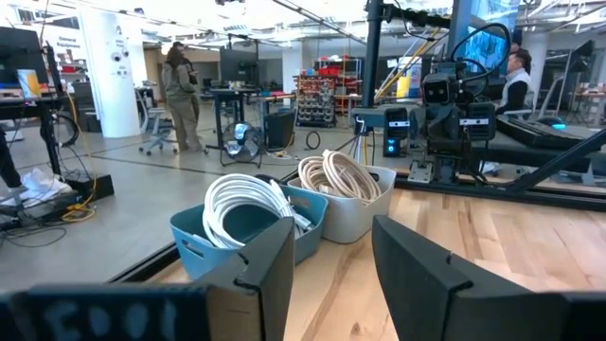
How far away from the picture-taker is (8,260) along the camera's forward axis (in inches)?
79.47

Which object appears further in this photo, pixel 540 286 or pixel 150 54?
pixel 150 54

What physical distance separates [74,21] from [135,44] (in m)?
0.776

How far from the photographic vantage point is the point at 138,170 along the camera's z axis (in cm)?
360.9

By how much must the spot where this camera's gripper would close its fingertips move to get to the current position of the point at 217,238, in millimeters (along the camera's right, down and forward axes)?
(-113, 56, 245)

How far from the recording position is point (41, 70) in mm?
2575

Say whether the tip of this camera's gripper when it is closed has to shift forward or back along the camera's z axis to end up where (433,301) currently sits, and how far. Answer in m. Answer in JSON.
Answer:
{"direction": "back", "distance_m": 0.045}

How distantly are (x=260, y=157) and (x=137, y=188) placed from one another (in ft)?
4.339

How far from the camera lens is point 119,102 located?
14.775ft

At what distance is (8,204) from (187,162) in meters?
1.678

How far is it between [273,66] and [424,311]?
4.973 metres

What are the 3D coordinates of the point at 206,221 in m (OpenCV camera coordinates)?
(-0.121, 0.058, 0.373)

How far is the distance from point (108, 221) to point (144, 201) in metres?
0.369

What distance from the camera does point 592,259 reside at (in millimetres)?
352

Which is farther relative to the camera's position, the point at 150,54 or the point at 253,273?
the point at 150,54

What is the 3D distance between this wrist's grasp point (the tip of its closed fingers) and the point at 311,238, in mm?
294

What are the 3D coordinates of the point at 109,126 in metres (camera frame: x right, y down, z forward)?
(-2.918, -0.699, 4.515)

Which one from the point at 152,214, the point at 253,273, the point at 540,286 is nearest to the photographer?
the point at 253,273

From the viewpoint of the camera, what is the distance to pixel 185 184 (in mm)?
3139

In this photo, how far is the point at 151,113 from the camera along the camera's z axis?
4.675m

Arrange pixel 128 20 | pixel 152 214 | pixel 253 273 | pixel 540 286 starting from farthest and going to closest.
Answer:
pixel 128 20, pixel 152 214, pixel 540 286, pixel 253 273

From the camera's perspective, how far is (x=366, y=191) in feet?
1.631

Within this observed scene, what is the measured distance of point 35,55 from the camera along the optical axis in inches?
99.86

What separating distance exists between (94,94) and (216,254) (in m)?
5.165

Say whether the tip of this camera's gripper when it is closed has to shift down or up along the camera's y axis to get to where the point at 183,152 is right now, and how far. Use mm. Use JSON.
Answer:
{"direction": "up", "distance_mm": 311}

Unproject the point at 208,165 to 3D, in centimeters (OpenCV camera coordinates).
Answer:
(-114.8, -9.8, 362.5)

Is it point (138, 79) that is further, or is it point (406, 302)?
point (138, 79)
